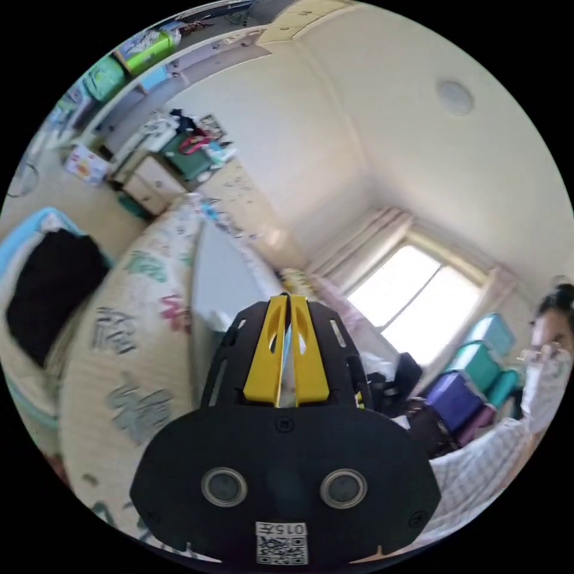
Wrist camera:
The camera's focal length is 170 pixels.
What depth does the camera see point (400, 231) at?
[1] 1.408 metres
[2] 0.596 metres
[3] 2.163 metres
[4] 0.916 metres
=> 3
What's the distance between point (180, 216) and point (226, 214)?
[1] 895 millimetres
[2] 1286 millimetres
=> 1
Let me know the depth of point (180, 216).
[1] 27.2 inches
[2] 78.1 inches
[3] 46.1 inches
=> 1
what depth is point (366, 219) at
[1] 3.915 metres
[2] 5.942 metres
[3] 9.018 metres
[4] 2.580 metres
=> 4
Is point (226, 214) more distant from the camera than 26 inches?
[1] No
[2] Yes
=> 2
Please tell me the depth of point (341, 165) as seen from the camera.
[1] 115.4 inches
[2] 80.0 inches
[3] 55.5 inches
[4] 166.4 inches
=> 2
